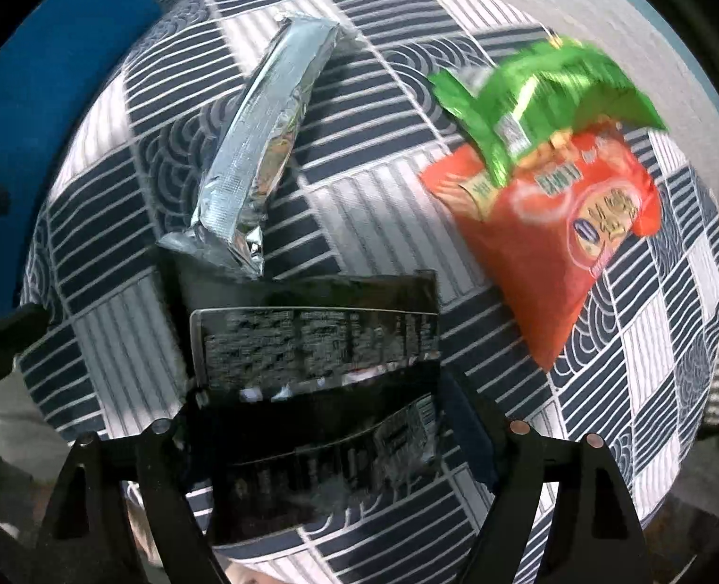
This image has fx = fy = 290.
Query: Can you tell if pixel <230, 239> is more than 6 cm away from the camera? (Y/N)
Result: Y
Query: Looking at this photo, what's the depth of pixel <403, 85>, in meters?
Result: 0.116
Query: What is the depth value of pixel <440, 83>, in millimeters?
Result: 115
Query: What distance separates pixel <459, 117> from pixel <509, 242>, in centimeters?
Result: 6.4
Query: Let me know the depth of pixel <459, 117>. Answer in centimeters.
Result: 11.4
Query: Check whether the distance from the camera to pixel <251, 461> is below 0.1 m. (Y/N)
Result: Y
